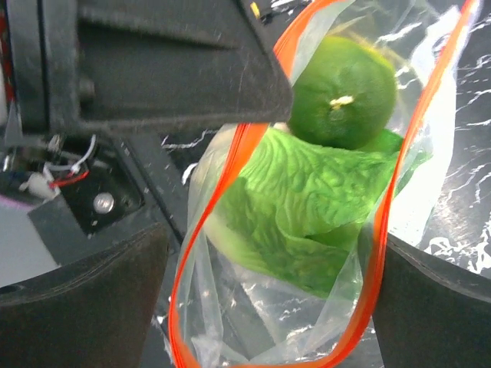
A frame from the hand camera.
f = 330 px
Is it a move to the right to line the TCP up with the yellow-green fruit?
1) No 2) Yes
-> 2
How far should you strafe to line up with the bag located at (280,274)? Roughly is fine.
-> Right: 1 cm.
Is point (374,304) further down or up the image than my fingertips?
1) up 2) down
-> 2
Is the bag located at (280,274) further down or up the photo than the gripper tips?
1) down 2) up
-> 1
